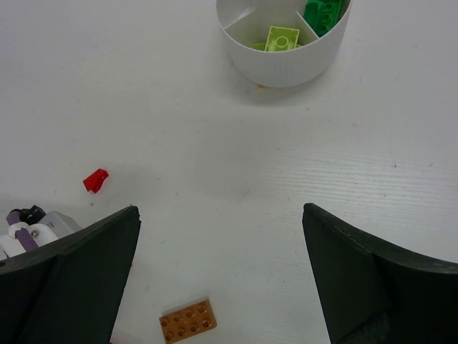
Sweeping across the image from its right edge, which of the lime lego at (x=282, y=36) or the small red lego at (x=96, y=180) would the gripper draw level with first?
the lime lego
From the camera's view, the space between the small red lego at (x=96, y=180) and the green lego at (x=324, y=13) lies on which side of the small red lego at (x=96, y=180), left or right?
right
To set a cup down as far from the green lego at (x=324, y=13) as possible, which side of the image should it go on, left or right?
left
